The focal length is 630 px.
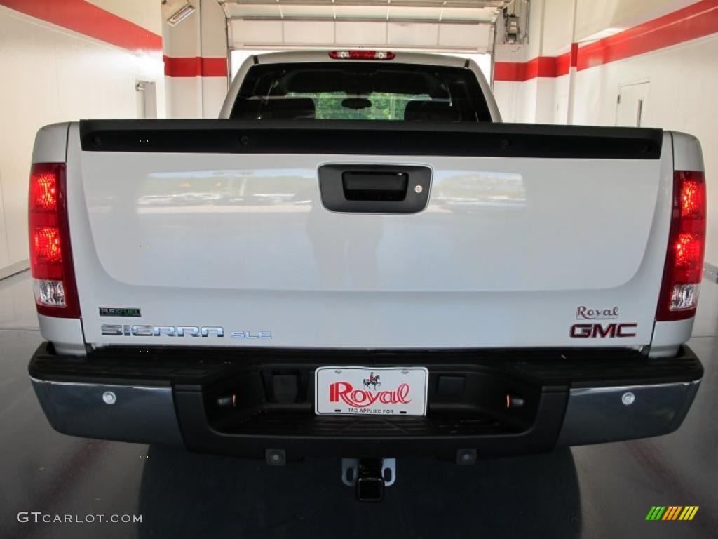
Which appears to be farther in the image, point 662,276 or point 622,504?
point 622,504

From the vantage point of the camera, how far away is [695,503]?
240cm

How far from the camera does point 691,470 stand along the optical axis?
2664 millimetres

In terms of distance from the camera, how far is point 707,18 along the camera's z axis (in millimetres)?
6914

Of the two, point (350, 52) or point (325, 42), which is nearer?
point (350, 52)

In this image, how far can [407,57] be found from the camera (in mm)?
3393

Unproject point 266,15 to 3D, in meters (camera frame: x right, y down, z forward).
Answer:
(-2.17, -5.96, 14.84)

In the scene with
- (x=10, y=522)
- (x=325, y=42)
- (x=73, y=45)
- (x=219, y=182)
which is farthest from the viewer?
(x=325, y=42)

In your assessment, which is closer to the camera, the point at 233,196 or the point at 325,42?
the point at 233,196

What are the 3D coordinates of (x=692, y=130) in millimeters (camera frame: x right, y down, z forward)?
(3892, -1617, 7367)

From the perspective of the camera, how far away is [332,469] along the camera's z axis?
261 cm

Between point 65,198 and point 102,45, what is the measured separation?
7.98 meters

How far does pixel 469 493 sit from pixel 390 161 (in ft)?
4.71

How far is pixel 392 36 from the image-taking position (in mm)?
15000

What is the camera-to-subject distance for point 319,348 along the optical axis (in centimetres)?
175

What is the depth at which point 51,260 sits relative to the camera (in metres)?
1.71

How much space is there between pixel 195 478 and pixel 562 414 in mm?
1529

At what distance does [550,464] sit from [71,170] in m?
2.17

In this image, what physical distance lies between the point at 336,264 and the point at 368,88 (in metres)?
2.02

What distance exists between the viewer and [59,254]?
169cm

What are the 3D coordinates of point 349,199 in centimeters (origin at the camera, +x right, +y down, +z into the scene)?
(-2, -18, 164)

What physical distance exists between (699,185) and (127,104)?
9.59 metres

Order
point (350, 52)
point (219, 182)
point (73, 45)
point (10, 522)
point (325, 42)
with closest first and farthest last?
point (219, 182), point (10, 522), point (350, 52), point (73, 45), point (325, 42)
